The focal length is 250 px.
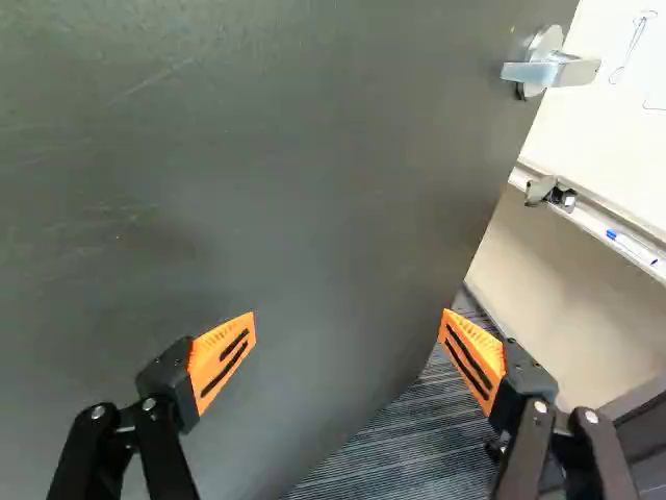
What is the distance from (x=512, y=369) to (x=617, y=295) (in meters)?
0.931

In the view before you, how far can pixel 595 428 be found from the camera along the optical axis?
9.1 cm

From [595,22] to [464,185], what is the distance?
0.672 m

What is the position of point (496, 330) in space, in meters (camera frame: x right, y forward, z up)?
(0.730, 1.162, -0.331)

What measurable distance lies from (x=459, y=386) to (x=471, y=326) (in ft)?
3.314

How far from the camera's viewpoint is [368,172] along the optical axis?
26.5 cm

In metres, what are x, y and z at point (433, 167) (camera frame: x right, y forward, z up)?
(0.119, 0.322, 0.122)

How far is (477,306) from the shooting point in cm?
126.8

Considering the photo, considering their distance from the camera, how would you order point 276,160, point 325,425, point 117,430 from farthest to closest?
point 325,425, point 276,160, point 117,430

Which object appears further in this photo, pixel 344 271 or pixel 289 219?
pixel 344 271

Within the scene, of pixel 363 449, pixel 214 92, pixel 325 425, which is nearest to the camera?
pixel 214 92

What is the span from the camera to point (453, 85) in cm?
26.5

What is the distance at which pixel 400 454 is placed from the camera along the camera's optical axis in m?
0.803

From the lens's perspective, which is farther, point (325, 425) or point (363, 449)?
point (363, 449)

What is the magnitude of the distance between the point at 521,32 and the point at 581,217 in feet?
1.945

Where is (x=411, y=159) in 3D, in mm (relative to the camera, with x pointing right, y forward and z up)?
(81, 291, 118)

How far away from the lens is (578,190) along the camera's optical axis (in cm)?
66.4

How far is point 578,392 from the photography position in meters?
0.831

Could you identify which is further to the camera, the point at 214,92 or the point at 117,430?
the point at 214,92

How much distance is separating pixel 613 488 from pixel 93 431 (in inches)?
7.19

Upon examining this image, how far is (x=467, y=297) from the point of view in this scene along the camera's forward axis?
1316 millimetres

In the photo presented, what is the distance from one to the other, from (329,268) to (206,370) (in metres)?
0.199

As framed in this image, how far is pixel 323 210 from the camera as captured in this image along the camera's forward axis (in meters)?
0.258
